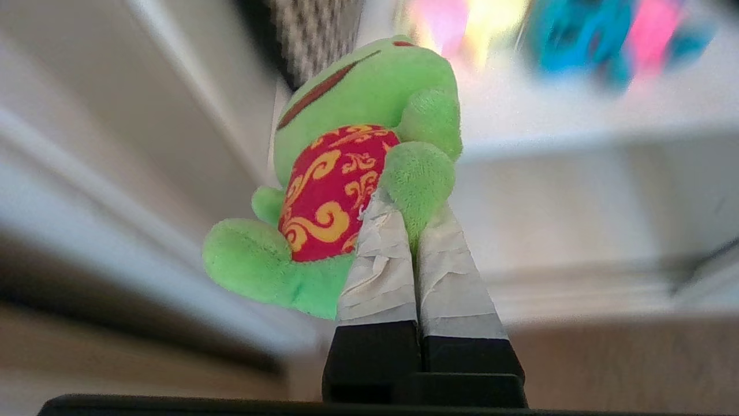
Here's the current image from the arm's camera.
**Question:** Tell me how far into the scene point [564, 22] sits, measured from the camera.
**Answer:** 40.6 cm

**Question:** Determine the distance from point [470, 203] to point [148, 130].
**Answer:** 71.0 cm

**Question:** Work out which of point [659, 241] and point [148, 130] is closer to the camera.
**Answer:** point [148, 130]

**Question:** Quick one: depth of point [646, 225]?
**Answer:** 79.2 cm

